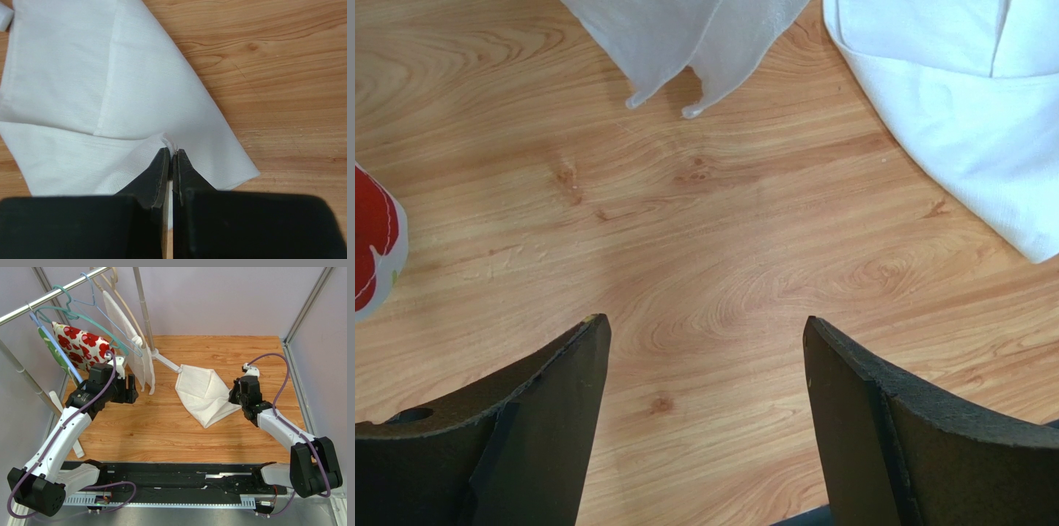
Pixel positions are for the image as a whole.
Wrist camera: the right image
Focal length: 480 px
Looking down the gripper's axis, how far ahead of the tips is the napkin at pixel (993, 132) in cm? Answer: 25.3
Which side would I find the napkin at pixel (993, 132) on relative to my fingers, left or right? Answer: right
